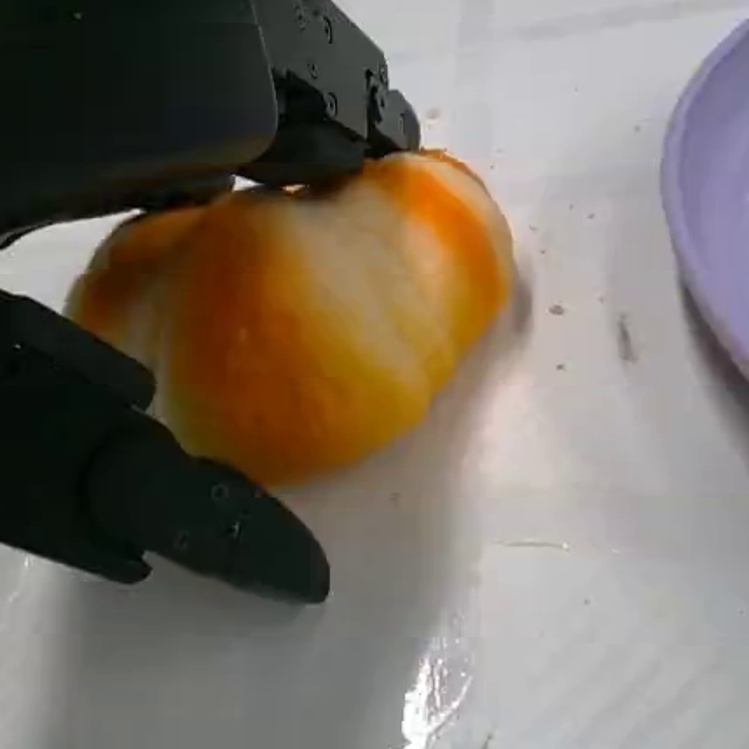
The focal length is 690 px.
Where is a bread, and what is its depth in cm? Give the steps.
Position in the image: (315, 322)
Edge pixels: (265, 190), (345, 467)
Span in the image = √((345 − 265)² + (467 − 190)²) = 288 px
Actual span ≈ 5.8 cm
Distance = focal length × actual span / span in the image = 690 × 5.8 / 288 = 13.9 cm
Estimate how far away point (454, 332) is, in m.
0.147
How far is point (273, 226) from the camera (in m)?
0.134
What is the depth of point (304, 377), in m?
0.131
